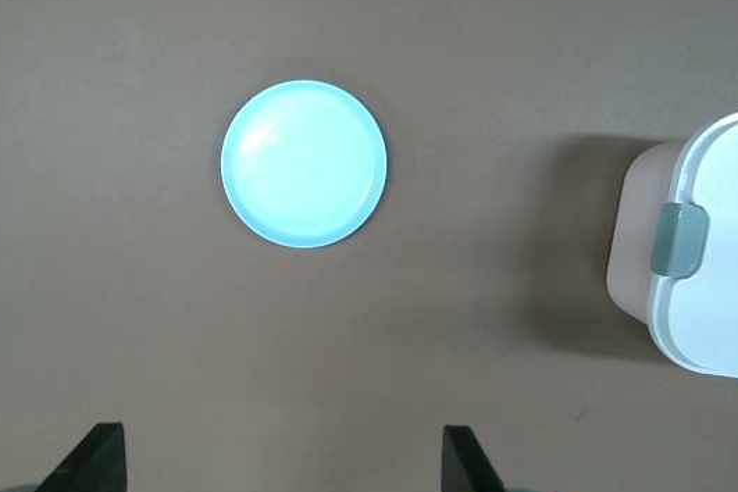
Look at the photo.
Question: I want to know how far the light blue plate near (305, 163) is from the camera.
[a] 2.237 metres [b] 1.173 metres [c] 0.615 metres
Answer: [c]

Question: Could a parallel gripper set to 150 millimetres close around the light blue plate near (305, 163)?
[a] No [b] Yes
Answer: [a]

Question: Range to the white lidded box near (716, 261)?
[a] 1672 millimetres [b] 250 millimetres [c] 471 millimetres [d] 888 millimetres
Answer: [c]

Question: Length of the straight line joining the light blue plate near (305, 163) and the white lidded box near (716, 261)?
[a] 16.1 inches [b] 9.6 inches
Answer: [a]

